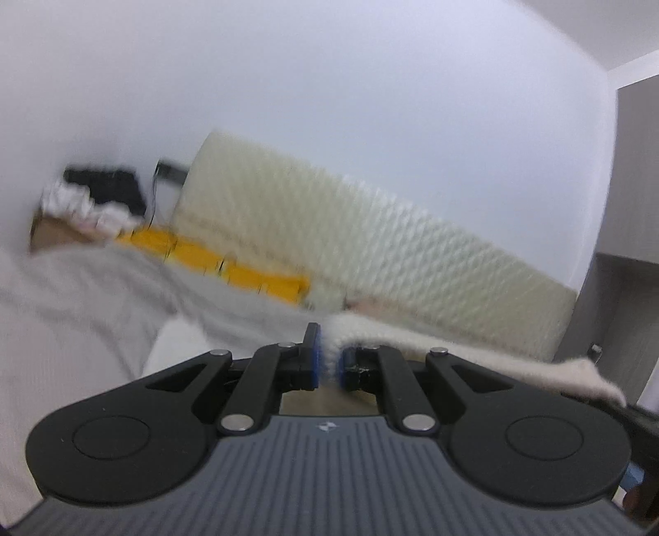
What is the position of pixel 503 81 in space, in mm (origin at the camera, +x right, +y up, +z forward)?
(810, 827, 1098)

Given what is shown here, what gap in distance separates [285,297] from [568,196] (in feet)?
4.519

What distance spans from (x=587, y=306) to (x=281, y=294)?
58.94 inches

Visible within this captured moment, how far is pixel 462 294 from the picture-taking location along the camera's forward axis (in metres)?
1.164

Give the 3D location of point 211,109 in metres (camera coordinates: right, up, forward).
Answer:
(-0.531, 0.673, 1.210)

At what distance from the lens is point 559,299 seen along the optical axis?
1163mm

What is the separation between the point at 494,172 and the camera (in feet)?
3.807

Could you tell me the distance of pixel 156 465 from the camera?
42 mm

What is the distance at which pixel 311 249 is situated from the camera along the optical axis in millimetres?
1166

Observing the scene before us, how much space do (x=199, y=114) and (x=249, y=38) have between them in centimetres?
43.4

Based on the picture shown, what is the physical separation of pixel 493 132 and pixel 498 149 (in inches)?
3.11

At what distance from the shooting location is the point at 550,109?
1.099 m

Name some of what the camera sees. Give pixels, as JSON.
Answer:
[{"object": "cream sweater", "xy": [474, 355]}]

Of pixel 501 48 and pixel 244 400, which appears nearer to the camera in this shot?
pixel 244 400

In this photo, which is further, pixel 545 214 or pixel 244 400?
pixel 545 214

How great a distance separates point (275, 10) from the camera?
111.6 centimetres

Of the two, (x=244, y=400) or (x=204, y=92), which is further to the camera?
(x=204, y=92)

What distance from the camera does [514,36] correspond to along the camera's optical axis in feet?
3.477
